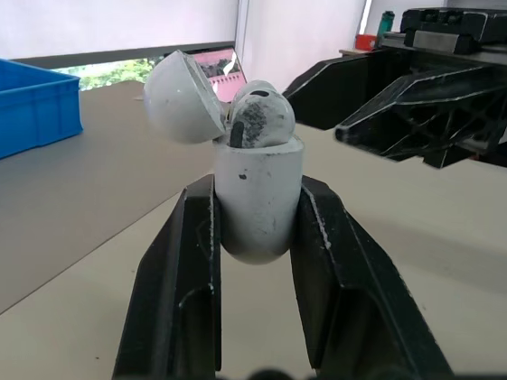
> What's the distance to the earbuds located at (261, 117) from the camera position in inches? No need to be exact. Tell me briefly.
It's 3in away.
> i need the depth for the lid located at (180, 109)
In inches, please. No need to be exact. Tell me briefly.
It's about 3in away.
